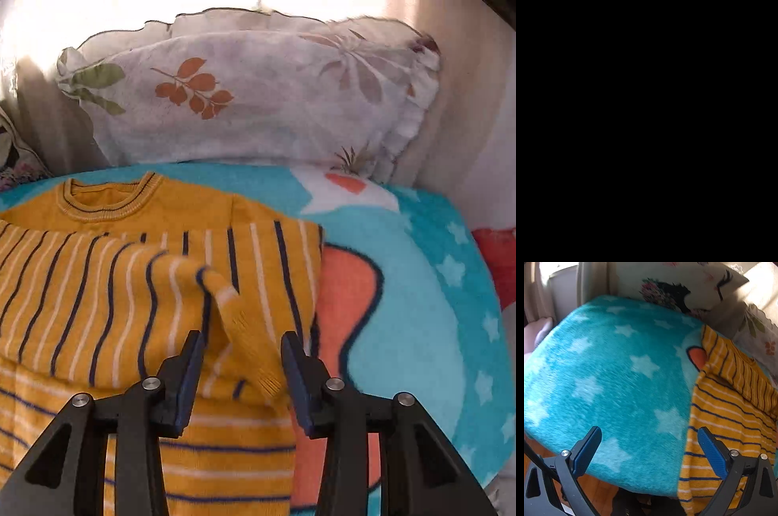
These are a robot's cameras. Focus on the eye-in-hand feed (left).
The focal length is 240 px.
How far is the turquoise star blanket @ 423,317 from me, looking through this camera?
Roughly 20.6 centimeters
How far off is the leaf-print pillow @ 245,99 from whoever took this picture?
Roughly 22.6 centimeters
Estimate the true distance between the leaf-print pillow @ 245,99 and the turquoise star blanket @ 423,317.
Roughly 29.8 centimeters
How far is point 53,236 from where the picture was taken?
Roughly 18.9 centimeters
Checking: how far is point 340,289 from my camera right now?
Roughly 21.8 centimeters
how far away is point 194,138 from the camera in this shot
Roughly 26.8 centimeters
